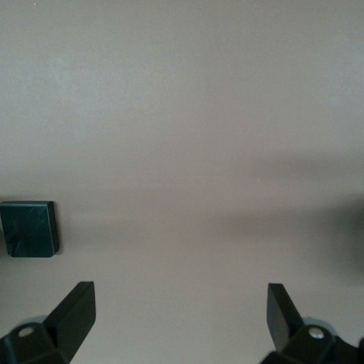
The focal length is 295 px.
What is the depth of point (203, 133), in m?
0.402
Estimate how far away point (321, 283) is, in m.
0.449
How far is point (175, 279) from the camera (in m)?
0.455
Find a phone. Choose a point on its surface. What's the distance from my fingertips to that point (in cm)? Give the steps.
Where the fingertips would meet: pixel (183, 290), depth ≈ 16.4 cm
Phone: pixel (28, 228), depth ≈ 42.6 cm
Forward = object depth - fingertip depth = 42.6 - 16.4 = 26.2 cm
Right of the fingertips ≈ -24.5 cm
Down from the fingertips ≈ 0.6 cm
Straight-line distance = √(forward² + right² + down²) = √(26.2² + (-24.5)² + 0.6²) = 35.9 cm
